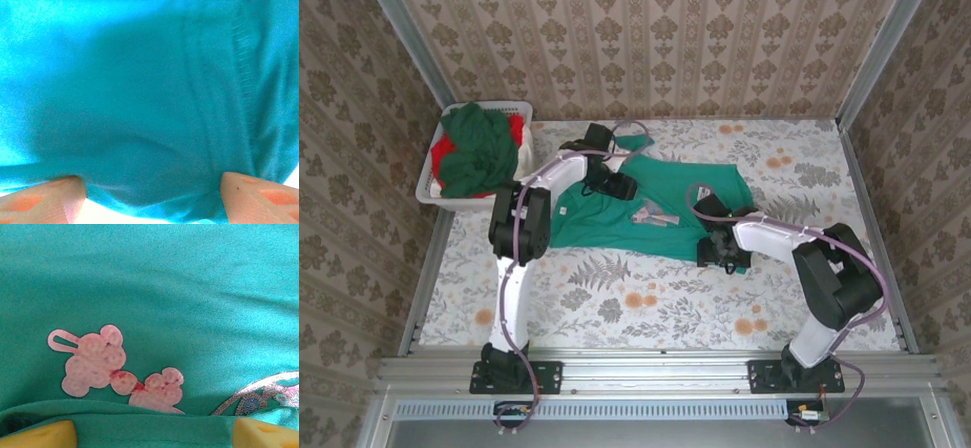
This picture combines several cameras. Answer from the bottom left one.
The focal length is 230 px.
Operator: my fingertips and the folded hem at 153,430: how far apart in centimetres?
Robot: 0.2 centimeters
